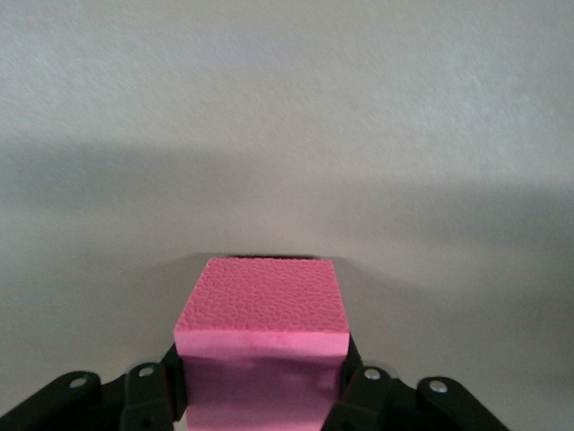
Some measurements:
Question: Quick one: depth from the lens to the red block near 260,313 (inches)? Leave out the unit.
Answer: 5.0

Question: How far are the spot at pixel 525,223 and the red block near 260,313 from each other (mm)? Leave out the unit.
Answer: 150

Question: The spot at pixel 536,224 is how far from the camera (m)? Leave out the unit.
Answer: 0.182

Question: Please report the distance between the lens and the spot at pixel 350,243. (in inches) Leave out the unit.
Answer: 7.2

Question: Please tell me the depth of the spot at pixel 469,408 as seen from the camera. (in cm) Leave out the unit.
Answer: 9.6

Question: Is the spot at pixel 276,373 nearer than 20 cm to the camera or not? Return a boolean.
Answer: true

